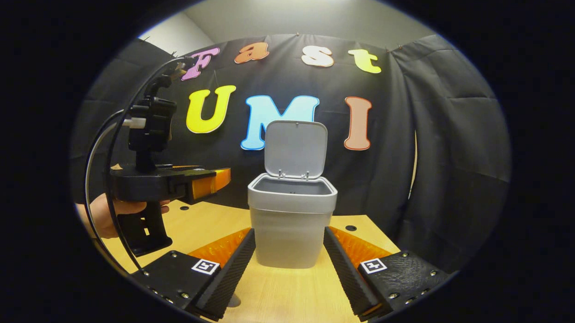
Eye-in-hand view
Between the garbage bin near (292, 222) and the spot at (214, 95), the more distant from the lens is the spot at (214, 95).
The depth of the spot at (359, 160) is 663 millimetres.
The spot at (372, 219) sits 678 millimetres from the camera.
